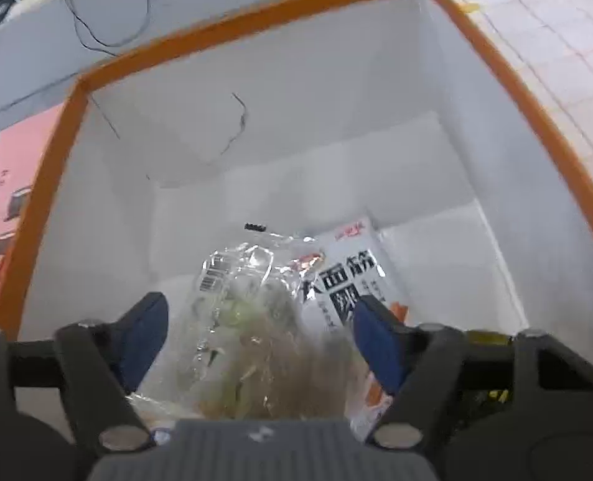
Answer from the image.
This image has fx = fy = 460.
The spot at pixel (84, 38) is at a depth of 1325mm.
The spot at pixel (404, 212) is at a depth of 260mm.
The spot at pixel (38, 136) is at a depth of 445mm.
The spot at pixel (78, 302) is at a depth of 220mm.
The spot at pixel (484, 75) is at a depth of 185mm.
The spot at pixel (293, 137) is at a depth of 291mm.
